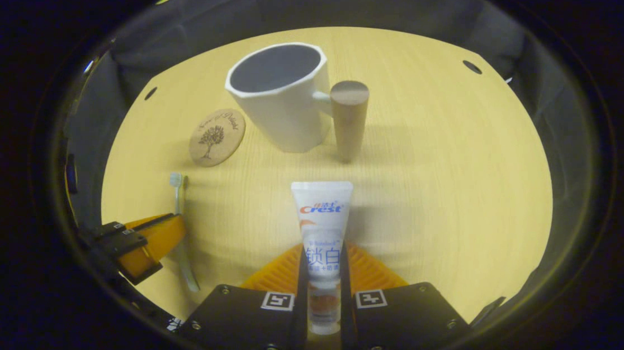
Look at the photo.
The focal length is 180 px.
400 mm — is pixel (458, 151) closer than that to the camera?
Yes

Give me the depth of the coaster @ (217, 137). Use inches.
8.4 in

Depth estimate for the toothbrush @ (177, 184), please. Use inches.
7.5 in

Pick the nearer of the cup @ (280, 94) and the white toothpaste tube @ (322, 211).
The cup

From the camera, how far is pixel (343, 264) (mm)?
110 mm

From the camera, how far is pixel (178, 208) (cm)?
19.1 cm

